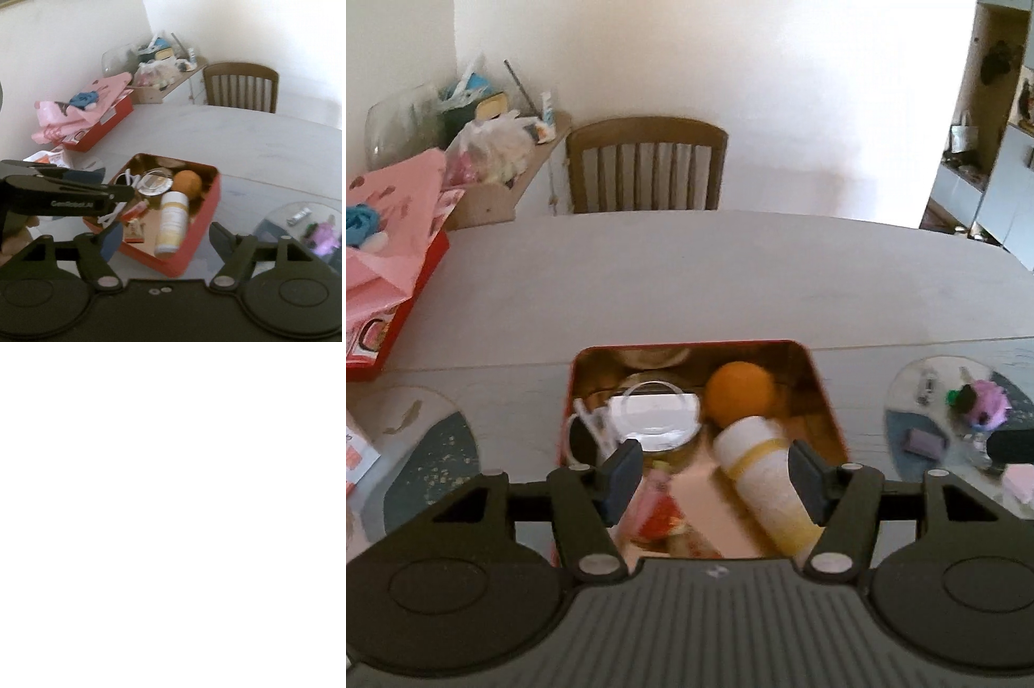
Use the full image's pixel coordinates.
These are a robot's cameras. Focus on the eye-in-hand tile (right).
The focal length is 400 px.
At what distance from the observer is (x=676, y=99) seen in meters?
0.997

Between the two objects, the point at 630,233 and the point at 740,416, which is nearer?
the point at 740,416

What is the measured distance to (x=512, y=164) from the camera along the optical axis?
0.633 metres

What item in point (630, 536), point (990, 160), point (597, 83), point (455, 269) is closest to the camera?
point (630, 536)

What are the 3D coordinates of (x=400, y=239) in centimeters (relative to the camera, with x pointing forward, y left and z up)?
(31.3, 29.5, 10.6)

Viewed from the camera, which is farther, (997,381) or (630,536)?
(997,381)

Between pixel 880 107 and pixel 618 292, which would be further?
pixel 880 107

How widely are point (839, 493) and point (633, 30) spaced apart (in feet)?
3.880

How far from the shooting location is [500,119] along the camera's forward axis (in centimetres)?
59.1

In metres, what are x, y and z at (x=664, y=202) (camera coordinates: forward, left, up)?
(1.164, 0.083, 0.434)

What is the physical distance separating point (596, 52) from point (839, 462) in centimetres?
115.0

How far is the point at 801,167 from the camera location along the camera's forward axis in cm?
117.8

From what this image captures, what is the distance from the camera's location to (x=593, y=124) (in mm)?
953

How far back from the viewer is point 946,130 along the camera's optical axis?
3.507 ft

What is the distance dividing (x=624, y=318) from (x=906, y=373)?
0.306 meters

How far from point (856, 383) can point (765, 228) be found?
30.1 cm

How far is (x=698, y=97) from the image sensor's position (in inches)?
39.34

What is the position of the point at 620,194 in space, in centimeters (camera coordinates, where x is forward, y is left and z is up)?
(112.8, 21.3, 45.3)

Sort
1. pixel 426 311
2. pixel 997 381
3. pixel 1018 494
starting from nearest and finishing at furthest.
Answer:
pixel 1018 494, pixel 997 381, pixel 426 311

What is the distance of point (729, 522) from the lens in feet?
0.861

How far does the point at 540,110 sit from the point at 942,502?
1.129 metres

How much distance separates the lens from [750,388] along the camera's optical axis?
0.913 feet

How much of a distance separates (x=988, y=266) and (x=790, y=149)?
2.553 ft
